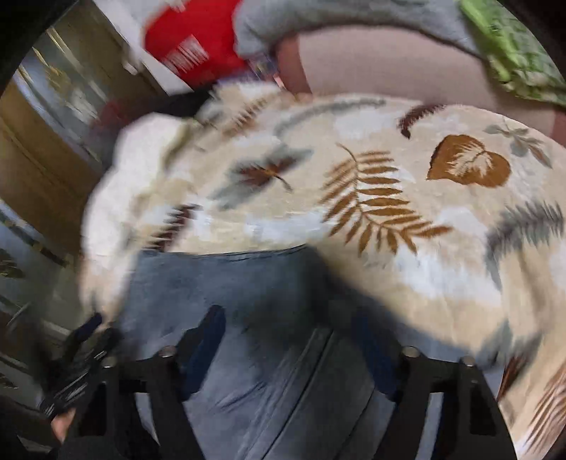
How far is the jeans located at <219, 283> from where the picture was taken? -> Approx. 21.4 cm
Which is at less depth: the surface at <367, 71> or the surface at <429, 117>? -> The surface at <429, 117>
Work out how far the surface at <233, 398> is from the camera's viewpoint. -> Approx. 17.1 cm
